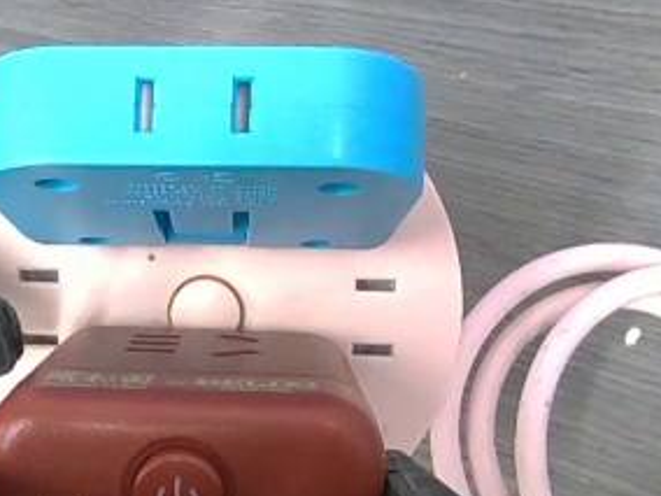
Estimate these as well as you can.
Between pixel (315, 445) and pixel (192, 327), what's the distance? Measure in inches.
A string stretched from pixel (315, 445) to pixel (192, 327) would measure 2.2 inches.
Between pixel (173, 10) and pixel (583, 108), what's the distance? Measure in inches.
A string stretched from pixel (173, 10) to pixel (583, 108) would measure 6.1 inches.
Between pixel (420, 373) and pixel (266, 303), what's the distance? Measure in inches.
A string stretched from pixel (420, 373) to pixel (266, 303) would measure 1.3 inches.
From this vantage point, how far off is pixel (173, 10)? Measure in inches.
Along the camera's viewing axis, pixel (173, 10) is 13.8 inches out.
